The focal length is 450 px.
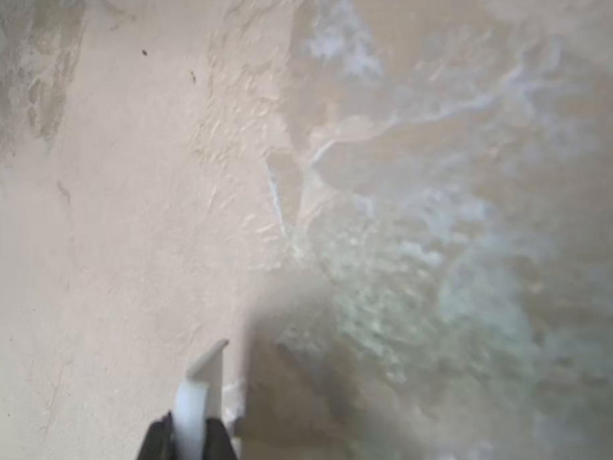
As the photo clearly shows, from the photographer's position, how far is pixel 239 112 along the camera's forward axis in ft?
0.421

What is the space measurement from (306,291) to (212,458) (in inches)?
1.69

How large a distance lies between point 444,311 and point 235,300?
5.3cm

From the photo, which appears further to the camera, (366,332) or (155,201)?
(155,201)

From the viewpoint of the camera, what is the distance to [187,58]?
0.142 m

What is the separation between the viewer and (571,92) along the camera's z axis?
0.285 ft

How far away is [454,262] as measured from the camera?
96 mm

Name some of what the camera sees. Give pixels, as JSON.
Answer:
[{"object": "thin white battery cover", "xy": [200, 380]}]

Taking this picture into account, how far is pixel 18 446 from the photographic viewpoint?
20.2 cm

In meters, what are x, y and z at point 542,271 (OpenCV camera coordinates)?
(0.037, 0.006, 0.089)

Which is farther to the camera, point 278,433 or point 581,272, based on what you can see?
point 278,433

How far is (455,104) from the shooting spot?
96 millimetres

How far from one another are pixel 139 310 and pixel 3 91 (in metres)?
0.195

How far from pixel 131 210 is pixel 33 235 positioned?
91 millimetres

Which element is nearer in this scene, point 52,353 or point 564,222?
point 564,222

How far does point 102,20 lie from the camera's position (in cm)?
17.6

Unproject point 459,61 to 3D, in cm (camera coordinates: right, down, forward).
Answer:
(2.8, -3.1, 9.6)

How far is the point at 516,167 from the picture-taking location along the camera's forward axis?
91 mm
